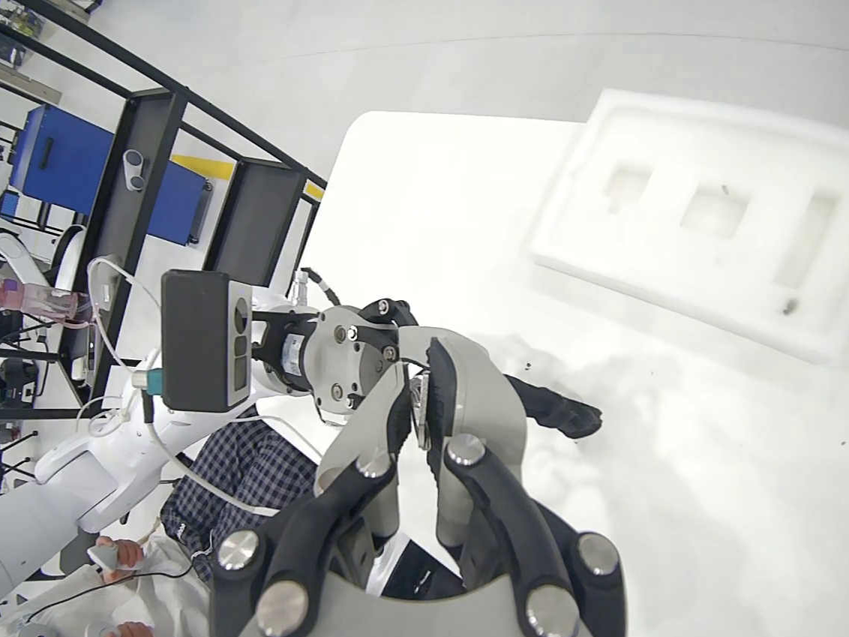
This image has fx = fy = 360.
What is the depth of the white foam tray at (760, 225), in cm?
35.0
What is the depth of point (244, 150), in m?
1.86
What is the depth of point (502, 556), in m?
0.07
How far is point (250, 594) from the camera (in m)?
0.06
